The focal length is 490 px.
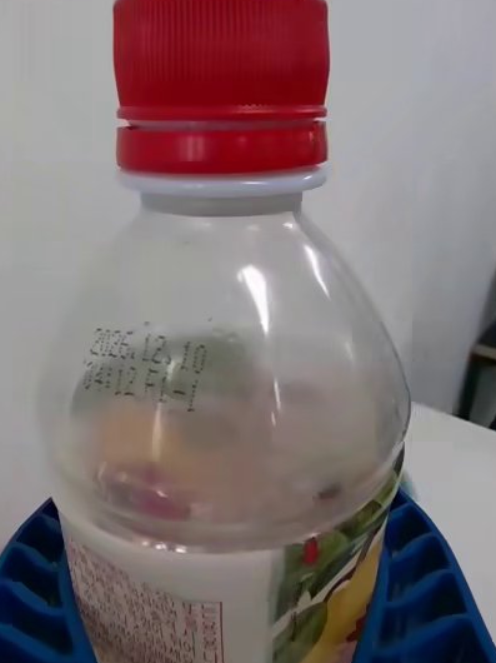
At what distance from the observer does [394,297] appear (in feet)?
2.592

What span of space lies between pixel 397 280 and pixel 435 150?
208 mm

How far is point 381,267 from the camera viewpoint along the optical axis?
2.366 ft

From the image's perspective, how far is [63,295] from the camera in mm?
317

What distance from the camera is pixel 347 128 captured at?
1.786 ft

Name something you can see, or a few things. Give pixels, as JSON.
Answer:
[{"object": "bottle", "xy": [226, 422]}, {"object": "red cap", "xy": [221, 71]}]

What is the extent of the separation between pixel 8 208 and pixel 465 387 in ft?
4.575

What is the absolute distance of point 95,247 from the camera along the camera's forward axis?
32.6 centimetres

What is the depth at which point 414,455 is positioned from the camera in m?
0.736

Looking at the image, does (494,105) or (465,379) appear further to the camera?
(465,379)

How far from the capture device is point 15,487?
0.328 m

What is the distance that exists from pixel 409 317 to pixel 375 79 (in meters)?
0.433

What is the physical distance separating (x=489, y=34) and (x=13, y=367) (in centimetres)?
91.3

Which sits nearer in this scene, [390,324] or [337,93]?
[337,93]

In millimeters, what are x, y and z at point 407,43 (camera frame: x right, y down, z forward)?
(198, -356, 604)

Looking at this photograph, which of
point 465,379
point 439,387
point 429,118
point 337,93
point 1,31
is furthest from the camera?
point 465,379

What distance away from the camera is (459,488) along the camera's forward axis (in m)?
0.673

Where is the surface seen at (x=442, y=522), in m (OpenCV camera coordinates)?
(0.241, 0.236, 0.618)
